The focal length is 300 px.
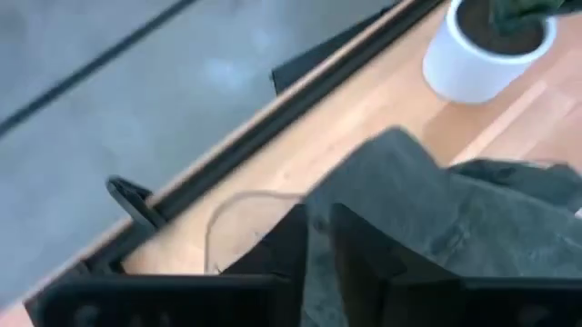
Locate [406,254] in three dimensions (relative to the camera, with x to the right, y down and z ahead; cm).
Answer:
(2.6, 2.0, 6.6)

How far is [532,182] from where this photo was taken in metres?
0.19

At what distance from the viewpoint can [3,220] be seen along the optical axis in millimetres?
1255

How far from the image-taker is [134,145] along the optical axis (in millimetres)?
1333

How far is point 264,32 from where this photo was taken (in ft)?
4.92

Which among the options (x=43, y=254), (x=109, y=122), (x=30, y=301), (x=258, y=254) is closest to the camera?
(x=258, y=254)

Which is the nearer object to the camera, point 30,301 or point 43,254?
point 30,301

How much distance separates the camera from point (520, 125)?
319 millimetres

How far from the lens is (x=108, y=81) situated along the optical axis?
1.46m

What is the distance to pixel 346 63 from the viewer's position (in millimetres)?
350

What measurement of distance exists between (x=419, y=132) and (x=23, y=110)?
1850 millimetres

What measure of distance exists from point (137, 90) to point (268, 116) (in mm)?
1364

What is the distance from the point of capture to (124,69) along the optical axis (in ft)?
4.85

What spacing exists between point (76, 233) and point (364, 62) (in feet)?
4.50

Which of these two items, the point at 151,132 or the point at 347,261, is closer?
the point at 347,261

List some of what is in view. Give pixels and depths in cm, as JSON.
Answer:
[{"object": "hat", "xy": [455, 218], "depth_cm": 19.3}]

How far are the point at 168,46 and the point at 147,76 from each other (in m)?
0.20

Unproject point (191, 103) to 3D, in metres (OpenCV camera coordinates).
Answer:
(-0.484, -0.301, 1.389)
